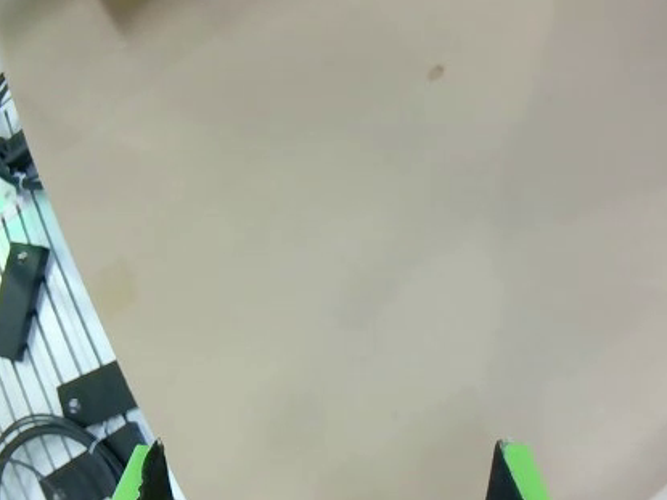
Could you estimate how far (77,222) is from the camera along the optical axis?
51.3cm

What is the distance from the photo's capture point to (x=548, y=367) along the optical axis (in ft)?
1.287

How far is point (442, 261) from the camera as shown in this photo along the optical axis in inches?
16.92

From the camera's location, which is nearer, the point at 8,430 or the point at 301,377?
the point at 301,377

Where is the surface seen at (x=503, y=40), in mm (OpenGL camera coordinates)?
(148, 181, -470)

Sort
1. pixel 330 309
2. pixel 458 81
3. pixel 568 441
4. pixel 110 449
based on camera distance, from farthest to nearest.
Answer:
pixel 110 449
pixel 458 81
pixel 330 309
pixel 568 441

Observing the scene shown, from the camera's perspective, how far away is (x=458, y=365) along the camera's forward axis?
1.333ft

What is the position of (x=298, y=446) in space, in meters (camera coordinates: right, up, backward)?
(-0.025, -0.144, -0.414)

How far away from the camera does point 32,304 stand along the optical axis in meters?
0.665

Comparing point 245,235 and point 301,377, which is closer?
point 301,377

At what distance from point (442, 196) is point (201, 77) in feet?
0.830

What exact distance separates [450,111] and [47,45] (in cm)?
46.2

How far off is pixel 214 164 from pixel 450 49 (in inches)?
8.95

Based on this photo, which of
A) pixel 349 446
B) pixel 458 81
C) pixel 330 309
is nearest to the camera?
pixel 349 446

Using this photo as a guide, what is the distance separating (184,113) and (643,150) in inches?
15.75

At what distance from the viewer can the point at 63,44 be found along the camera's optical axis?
1.927ft

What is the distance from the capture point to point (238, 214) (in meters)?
0.477

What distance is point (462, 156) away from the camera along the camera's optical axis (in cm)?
44.9

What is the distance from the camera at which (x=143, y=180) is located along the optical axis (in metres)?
0.508

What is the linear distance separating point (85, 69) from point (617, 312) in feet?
1.820

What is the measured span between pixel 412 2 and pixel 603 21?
17.4cm

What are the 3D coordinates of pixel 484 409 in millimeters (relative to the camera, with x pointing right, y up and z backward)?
(108, -111, -394)
